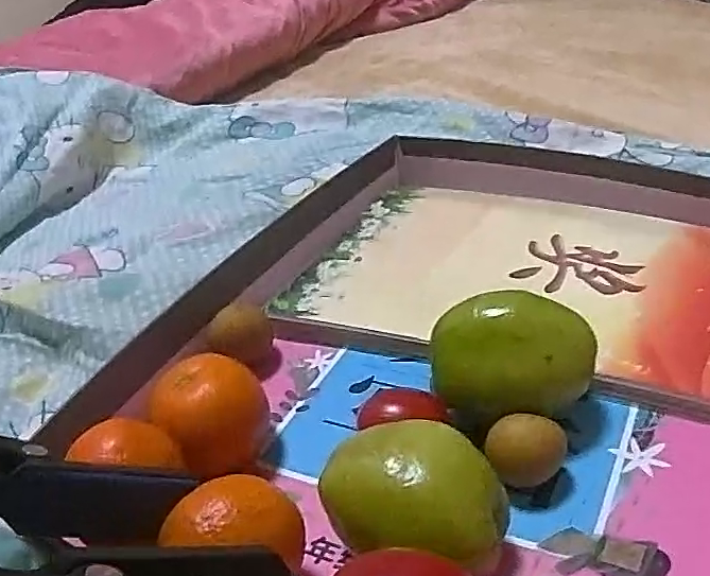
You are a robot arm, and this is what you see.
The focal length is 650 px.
Okay, the point at (x=178, y=169) versus the point at (x=668, y=159): which one's closer to the camera? Answer in JSON. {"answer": "point at (x=668, y=159)"}
Okay, the point at (x=560, y=480) versus the point at (x=698, y=159): which one's closer to the camera? Answer in JSON. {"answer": "point at (x=560, y=480)"}
Okay, the point at (x=317, y=242) versus the point at (x=232, y=177): which one's closer to the camera? Answer in JSON. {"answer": "point at (x=317, y=242)"}
Compute the depth of the point at (x=535, y=465) in camera coordinates. Give it in inches. No need to be exact. Answer in JSON. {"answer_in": 7}
The point at (x=178, y=169) to the point at (x=560, y=480), how far in inches? No need to be exact. Answer in JSON. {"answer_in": 15}
what is distance between the point at (x=535, y=465) and the point at (x=232, y=177)
Give it in inches. No need to be exact. Answer in JSON. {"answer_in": 12}
